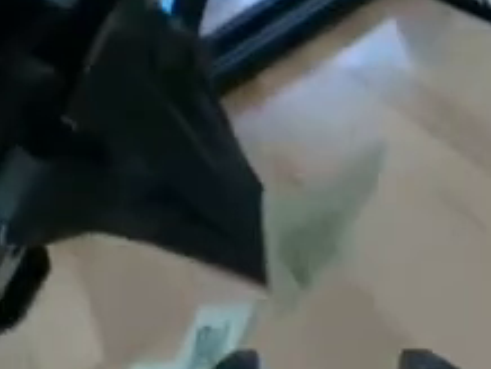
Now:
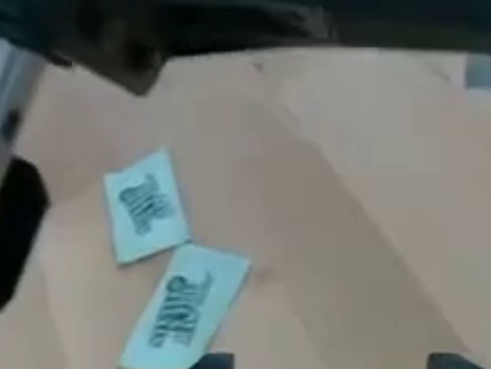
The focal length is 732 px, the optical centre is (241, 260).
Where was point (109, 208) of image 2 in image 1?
[182, 358]
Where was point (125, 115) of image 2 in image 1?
[189, 273]
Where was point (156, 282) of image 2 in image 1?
out of view
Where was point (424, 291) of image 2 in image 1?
out of view
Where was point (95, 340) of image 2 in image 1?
out of view
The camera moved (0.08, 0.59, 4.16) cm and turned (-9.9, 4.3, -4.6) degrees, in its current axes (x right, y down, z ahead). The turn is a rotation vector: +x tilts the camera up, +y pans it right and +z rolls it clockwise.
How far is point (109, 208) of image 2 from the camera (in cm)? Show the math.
In image 1: (182, 358)
Lens distortion: small
With the camera's turn undone = (182, 358) rotated by (9.9, -4.3, 4.6) degrees = (124, 224)
Shift in y = 224 - 208 = 16 px
Pixels from centre = 224 - 260 = -36 px
Depth = (focal length * move down - pixels from centre * move ahead) / shift = (732 * 0.59 - (-36) * 4.16) / 16 = (431.88 - (-149.76)) / 16 = 581.64 / 16 = 36.4 cm
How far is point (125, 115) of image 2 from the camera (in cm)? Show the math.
In image 1: (189, 273)
Lens distortion: small
With the camera's turn undone = (189, 273) rotated by (9.9, -4.3, 4.6) degrees = (137, 139)
Shift in y = 139 - 115 = 24 px
Pixels from centre = 139 - 260 = -121 px
Depth = (focal length * move down - pixels from centre * move ahead) / shift = (732 * 0.59 - (-121) * 4.16) / 24 = (431.88 - (-503.36)) / 24 = 935.24 / 24 = 39.0 cm
